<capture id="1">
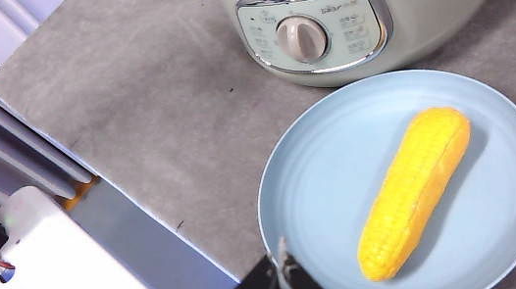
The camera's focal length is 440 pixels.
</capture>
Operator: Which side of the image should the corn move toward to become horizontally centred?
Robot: Left
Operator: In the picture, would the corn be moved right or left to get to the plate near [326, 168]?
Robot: Left
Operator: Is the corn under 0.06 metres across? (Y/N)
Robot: Y
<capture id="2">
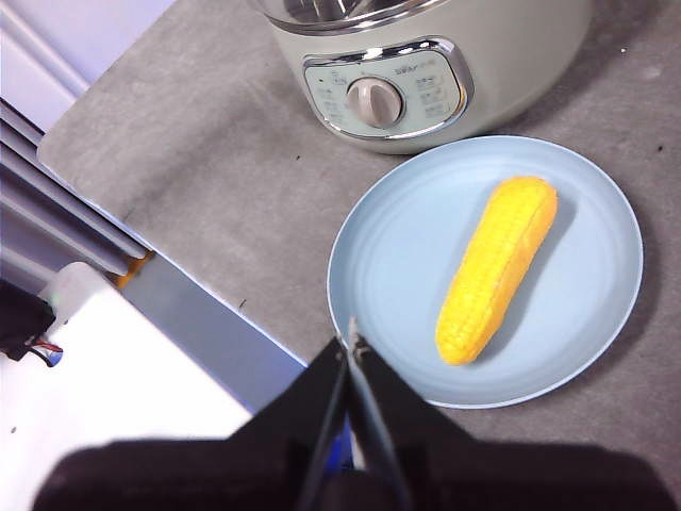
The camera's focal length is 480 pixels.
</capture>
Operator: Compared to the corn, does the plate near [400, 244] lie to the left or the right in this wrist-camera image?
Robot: Left
